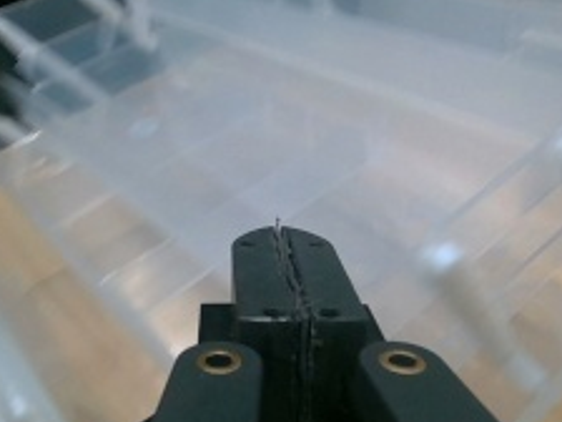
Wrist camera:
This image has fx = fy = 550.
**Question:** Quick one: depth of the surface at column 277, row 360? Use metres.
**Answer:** 0.08

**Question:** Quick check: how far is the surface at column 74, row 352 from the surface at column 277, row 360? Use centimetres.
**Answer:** 31

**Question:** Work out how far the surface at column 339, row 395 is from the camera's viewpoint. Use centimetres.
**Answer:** 8

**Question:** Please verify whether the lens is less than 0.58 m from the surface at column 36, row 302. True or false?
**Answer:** True

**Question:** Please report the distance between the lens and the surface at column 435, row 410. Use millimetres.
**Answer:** 64

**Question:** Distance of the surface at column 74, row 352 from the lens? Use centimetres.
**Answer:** 34

